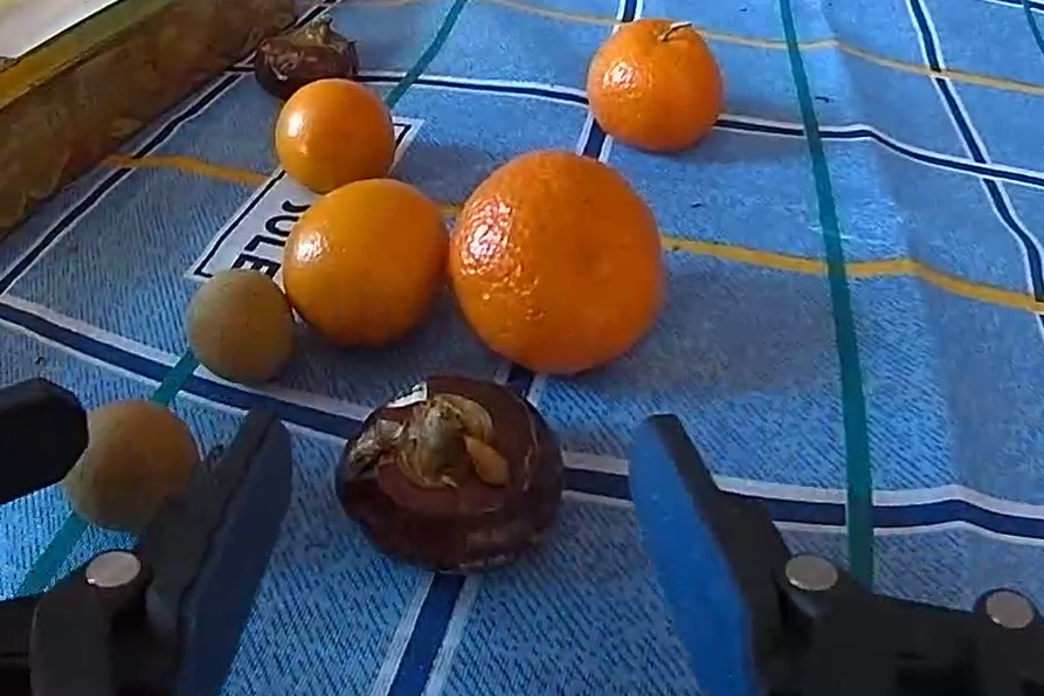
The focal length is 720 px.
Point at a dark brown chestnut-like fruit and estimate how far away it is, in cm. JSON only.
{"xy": [450, 474], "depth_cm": 11.6}
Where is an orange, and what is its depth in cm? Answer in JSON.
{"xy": [554, 253], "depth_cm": 14.1}
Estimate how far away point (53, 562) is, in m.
0.120
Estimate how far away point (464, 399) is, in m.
0.124
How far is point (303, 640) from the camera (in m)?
0.112
